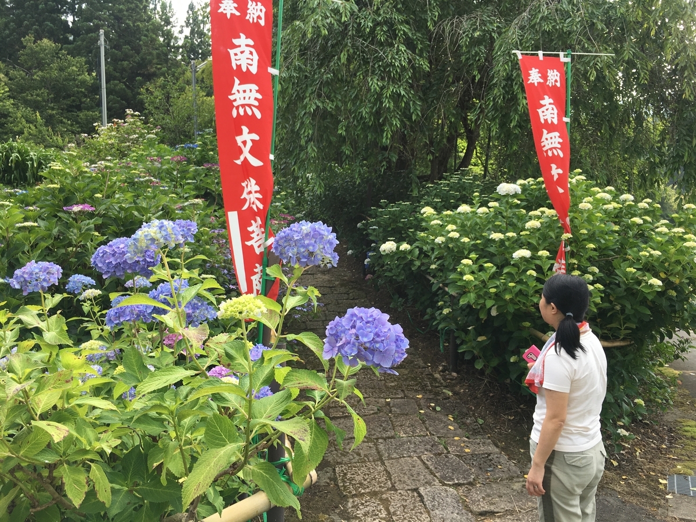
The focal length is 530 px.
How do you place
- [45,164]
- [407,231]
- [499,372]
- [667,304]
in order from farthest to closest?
1. [45,164]
2. [407,231]
3. [499,372]
4. [667,304]

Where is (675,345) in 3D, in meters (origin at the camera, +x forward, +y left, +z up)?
(4.60, -2.87, -0.74)

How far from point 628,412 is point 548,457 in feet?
7.23

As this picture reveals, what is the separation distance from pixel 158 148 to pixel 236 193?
209 inches

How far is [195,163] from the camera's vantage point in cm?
680

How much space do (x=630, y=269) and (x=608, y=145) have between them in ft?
10.8

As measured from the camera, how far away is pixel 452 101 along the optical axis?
6.16 metres

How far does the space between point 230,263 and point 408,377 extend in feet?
5.64

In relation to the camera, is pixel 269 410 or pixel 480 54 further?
pixel 480 54

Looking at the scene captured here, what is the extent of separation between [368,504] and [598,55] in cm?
478

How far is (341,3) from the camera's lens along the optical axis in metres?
4.74

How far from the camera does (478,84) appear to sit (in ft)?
20.4

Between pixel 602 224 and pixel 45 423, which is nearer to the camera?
pixel 45 423

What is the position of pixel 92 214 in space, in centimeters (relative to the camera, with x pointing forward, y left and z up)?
(366, 178, 33)

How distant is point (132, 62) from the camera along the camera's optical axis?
31.7 metres

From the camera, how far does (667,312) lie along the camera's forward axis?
3.46m

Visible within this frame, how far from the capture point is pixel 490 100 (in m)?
5.46

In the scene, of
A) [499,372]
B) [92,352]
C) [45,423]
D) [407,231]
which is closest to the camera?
[45,423]

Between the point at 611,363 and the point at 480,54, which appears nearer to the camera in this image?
the point at 611,363

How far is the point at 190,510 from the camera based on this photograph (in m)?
1.05

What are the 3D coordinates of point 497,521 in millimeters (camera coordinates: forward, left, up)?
(2643, -754, -1311)

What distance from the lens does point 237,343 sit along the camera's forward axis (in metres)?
1.08

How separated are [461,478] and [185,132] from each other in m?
12.3
